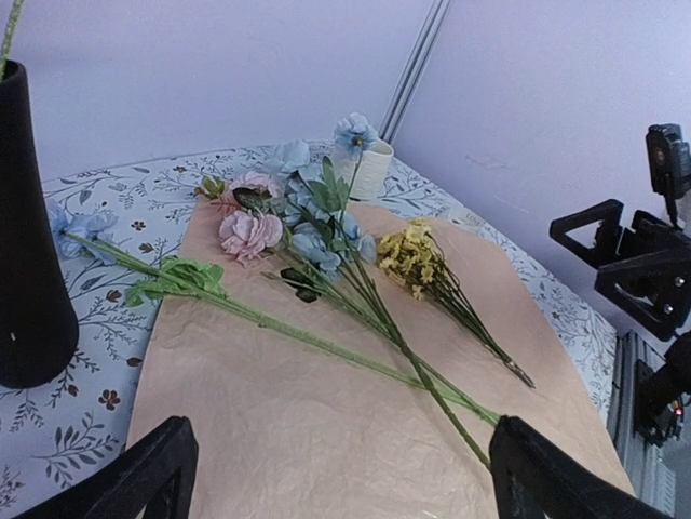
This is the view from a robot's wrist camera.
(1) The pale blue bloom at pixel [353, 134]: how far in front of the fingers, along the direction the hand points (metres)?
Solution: Approx. 0.431 m
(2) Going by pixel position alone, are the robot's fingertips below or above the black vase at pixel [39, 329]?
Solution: Below
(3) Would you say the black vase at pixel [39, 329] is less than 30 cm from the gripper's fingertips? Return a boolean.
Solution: True
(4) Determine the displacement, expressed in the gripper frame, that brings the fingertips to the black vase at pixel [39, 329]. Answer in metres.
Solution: Left 0.198 m, then down 0.034 m, then forward 0.079 m
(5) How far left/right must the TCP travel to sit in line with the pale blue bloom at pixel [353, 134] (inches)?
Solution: Right 0.5 in
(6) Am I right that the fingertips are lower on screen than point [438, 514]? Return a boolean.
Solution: False
